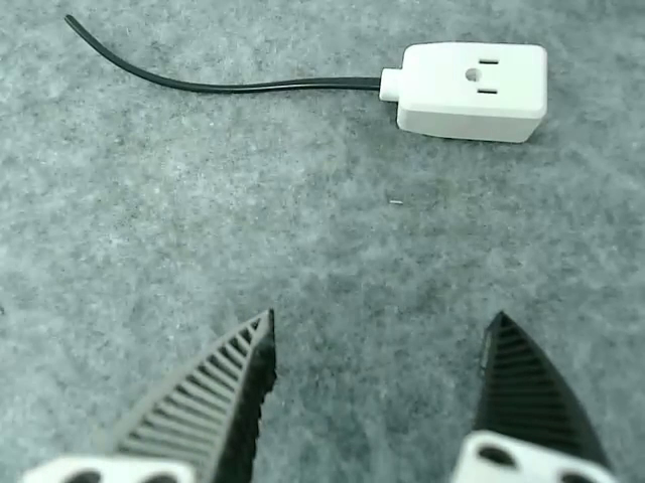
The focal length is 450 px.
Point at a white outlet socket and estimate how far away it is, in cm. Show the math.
Location: (472, 91)
Edge pixels: (380, 88), (546, 94)
Apparent span = sqrt((546 - 380)**2 + (94 - 88)**2) = 166 px
Real span ~ 5.6 cm
Depth = focal length * real span / apparent span = 450 * 5.6 / 166 = 15.2 cm
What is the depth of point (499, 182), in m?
0.166
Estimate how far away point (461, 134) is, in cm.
16.8
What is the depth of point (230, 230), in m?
0.163
